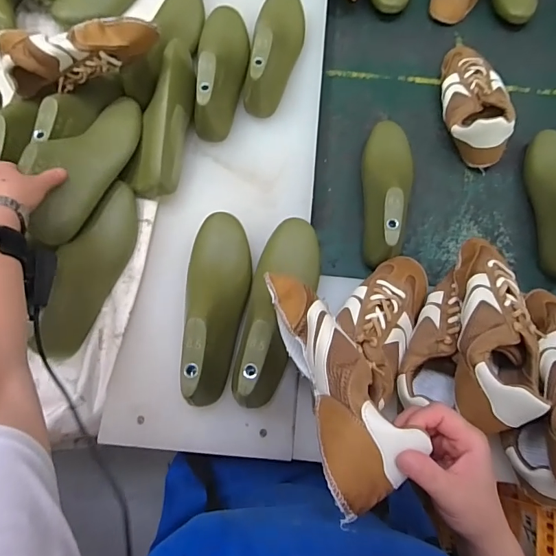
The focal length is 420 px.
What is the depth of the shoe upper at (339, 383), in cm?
36.6
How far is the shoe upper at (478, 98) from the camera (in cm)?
72.0
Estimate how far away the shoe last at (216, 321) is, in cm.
53.1
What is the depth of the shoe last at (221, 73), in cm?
65.7
